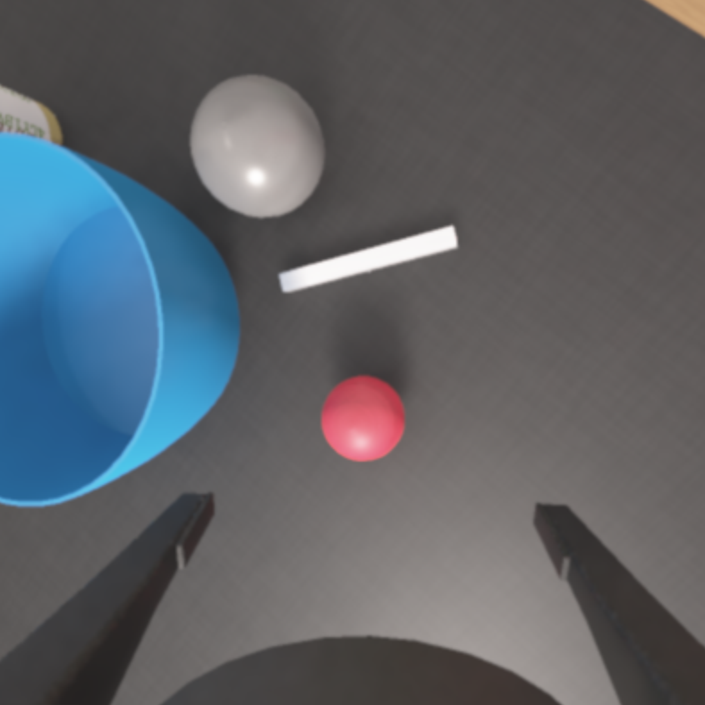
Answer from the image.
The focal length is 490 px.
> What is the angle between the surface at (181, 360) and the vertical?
2°
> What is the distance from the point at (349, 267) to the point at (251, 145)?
78 mm
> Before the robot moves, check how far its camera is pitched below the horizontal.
72°
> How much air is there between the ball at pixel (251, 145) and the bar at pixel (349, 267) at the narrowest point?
31 mm
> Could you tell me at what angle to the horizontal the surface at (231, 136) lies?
10°
